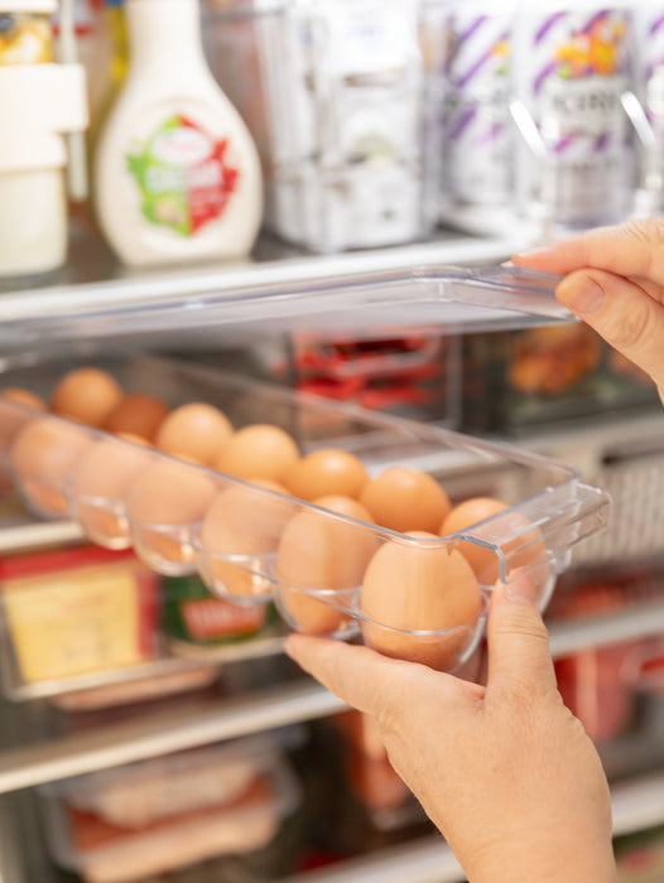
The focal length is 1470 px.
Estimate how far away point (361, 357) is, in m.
0.992
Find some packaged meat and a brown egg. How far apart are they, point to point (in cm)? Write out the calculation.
Packaged meat: at (169, 782), depth ≈ 112.2 cm
Brown egg: at (419, 602), depth ≈ 61.5 cm
Difference in the image plane ≈ 25.1 cm
Depth difference = 112.2 - 61.5 = 50.7 cm
Total distance = sqrt(difference in the image plane^2 + depth difference^2) = sqrt(25.1^2 + 50.7^2) = 56.6 cm
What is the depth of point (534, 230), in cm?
89.1
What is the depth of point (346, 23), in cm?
82.7
